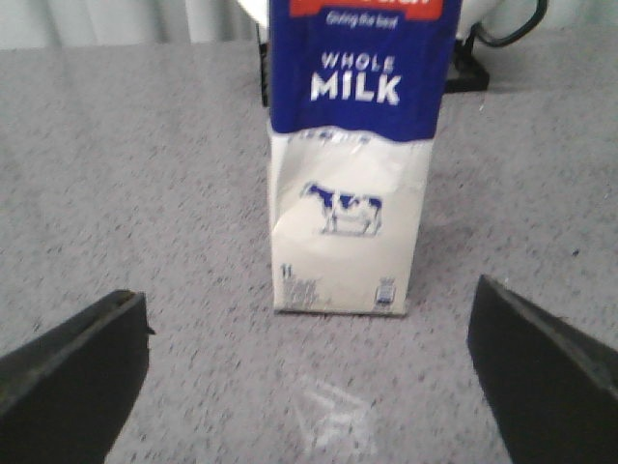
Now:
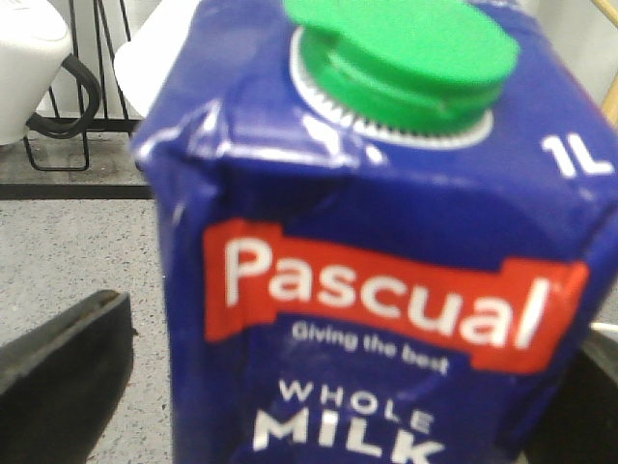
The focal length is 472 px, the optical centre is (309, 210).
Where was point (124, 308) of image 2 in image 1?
on the gripper
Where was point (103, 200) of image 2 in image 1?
hidden
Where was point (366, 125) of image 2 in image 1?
out of view
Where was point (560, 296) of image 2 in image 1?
out of view
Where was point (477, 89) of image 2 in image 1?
out of view
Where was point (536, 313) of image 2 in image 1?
out of view
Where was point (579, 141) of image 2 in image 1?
out of view
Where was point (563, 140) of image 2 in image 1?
out of view
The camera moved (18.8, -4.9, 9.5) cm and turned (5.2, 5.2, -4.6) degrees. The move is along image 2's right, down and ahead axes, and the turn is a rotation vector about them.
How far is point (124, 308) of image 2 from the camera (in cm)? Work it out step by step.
Match in image 1: it moves with the camera, so can't triangulate
Estimated depth ≈ 9.0 cm
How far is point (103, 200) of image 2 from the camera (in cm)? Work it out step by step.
Match in image 1: hidden, so can't triangulate
Estimated depth ≈ 38.1 cm
